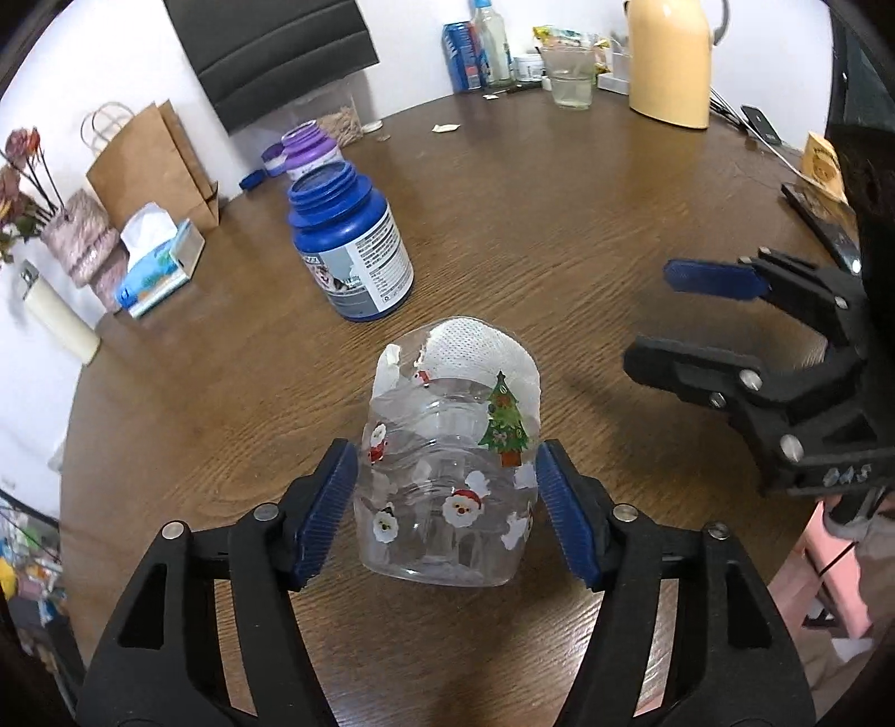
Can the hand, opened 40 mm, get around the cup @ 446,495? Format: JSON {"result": false}
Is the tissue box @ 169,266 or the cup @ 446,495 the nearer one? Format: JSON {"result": "cup"}
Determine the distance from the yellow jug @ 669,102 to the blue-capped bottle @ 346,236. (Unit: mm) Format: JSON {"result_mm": 516}
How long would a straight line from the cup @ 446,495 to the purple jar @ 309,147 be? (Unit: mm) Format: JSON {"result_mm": 350}
